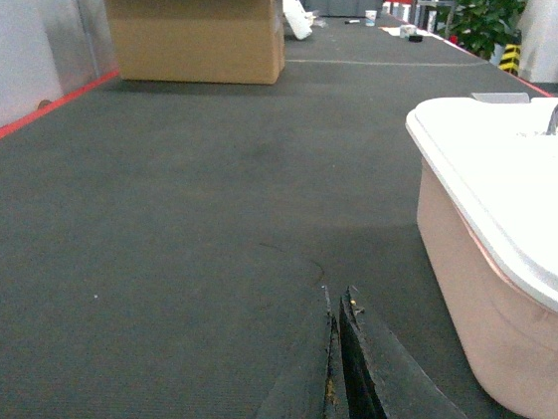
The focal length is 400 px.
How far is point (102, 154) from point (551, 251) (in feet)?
2.37

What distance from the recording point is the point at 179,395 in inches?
12.86

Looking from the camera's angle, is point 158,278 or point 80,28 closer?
point 158,278

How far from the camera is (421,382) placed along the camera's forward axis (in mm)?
67

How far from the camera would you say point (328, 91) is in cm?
110.3

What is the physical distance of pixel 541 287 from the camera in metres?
0.21

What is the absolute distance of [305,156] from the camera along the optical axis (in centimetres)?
72.8

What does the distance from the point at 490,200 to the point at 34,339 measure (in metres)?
0.41

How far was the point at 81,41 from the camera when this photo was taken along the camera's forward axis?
116.8 cm

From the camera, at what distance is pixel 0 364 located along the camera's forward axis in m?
0.36

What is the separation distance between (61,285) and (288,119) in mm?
594

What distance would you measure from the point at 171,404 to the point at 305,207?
32.1 cm

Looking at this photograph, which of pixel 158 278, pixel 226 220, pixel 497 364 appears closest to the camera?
pixel 497 364

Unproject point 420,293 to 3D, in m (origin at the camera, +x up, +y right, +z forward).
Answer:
(-0.088, 0.148, 0.413)

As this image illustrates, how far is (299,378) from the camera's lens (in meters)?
0.07

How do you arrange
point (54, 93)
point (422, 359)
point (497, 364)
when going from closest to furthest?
point (497, 364) < point (422, 359) < point (54, 93)

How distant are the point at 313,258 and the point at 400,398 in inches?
16.03

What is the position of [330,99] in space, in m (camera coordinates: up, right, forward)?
(0.287, 0.134, 1.036)

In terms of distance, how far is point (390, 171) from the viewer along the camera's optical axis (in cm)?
66.9

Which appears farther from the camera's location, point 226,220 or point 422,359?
point 226,220

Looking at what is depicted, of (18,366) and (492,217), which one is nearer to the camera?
(492,217)

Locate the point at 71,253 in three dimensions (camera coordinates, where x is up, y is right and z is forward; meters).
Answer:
(-0.052, -0.246, 0.490)

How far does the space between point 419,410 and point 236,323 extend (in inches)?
13.46
